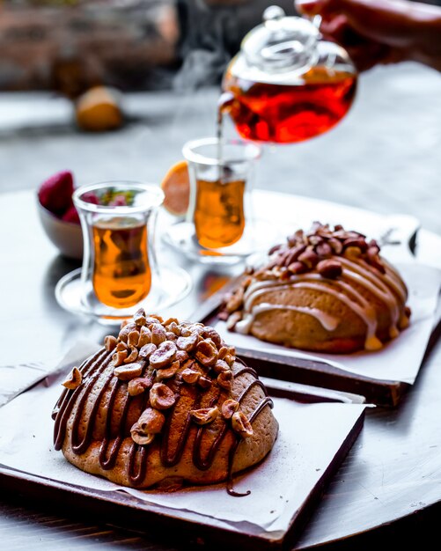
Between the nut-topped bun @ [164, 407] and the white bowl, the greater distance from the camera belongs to the white bowl.
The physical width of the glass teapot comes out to 4.3 inches.
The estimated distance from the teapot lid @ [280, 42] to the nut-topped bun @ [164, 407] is 14.2 inches.
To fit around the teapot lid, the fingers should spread 2.4 inches.
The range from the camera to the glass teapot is 39.3 inches.
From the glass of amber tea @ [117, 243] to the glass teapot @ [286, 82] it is 7.3 inches.
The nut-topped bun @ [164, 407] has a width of 5.1 inches.
